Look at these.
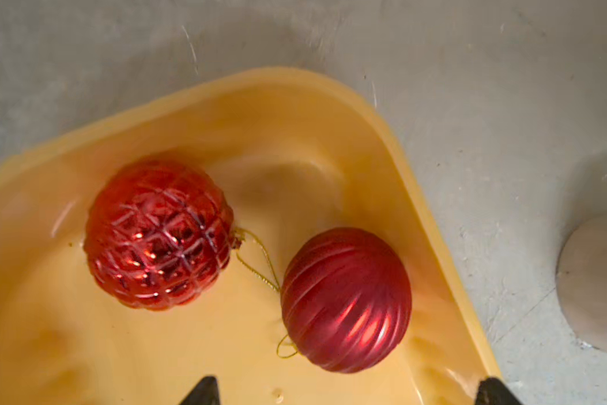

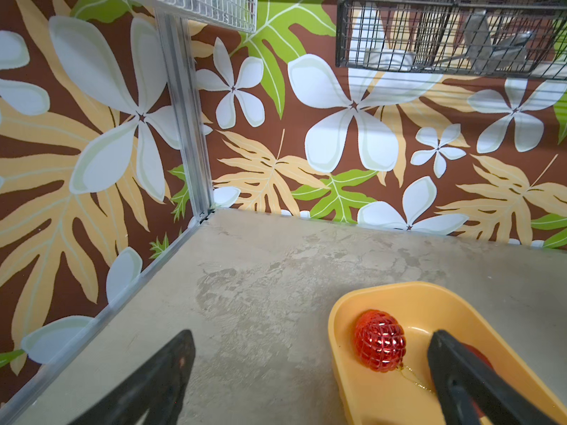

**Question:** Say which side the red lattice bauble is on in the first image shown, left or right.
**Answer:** left

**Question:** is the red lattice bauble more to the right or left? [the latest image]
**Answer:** right

